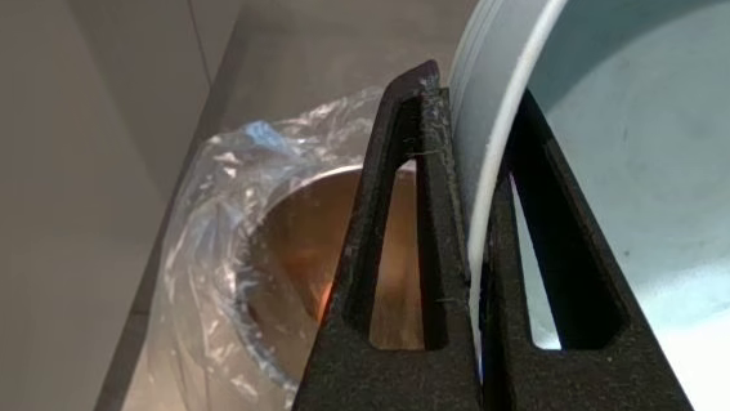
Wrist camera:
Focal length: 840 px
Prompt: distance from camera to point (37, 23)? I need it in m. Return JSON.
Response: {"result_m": 0.573}

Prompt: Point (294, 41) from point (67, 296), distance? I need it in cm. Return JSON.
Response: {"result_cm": 56.5}

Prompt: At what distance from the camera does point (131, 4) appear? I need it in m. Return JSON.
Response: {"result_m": 0.724}

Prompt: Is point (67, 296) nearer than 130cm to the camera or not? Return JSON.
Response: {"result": true}

